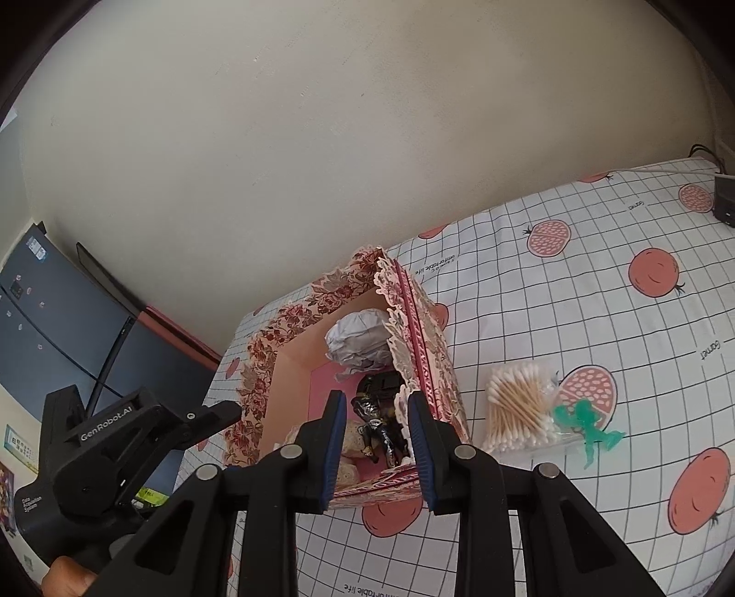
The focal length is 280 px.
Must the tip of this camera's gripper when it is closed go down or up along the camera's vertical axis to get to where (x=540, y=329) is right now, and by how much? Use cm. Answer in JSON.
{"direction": "up", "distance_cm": 3.0}

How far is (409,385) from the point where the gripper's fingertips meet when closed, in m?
0.060

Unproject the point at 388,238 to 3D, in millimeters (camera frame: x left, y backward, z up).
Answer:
(-35, -588, 183)

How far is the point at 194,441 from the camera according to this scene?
0.133 metres

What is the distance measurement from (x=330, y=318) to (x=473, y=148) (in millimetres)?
360

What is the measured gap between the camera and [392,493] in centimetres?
19.6

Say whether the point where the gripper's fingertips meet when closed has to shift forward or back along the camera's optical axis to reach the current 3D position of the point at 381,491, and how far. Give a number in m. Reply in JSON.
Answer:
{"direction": "forward", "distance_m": 0.055}

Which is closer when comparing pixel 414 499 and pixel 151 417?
pixel 151 417

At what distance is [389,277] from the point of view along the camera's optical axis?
0.270m

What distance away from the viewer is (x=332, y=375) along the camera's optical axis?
41.6cm

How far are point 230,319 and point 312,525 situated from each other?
102.4 cm

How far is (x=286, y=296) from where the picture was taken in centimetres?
72.5

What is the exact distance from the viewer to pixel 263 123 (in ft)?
1.329

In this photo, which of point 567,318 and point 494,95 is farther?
point 494,95

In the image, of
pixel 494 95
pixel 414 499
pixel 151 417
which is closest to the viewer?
pixel 151 417

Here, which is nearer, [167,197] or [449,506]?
[449,506]

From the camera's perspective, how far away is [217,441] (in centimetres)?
55.3

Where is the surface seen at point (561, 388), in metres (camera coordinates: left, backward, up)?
(-0.168, -0.206, -0.058)

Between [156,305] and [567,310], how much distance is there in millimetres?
1716

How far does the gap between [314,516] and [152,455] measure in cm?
24.8

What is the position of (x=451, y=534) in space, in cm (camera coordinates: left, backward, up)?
(-6.9, -18.9, -18.5)

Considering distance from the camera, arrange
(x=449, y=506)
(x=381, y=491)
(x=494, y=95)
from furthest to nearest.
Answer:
1. (x=494, y=95)
2. (x=381, y=491)
3. (x=449, y=506)

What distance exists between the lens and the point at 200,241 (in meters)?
0.730

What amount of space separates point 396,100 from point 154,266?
111.4 cm

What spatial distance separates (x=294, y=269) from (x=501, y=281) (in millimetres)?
579

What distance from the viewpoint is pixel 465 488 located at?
0.202 feet

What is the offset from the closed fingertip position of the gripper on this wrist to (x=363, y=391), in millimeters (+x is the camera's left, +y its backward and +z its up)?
(11, -194, -43)
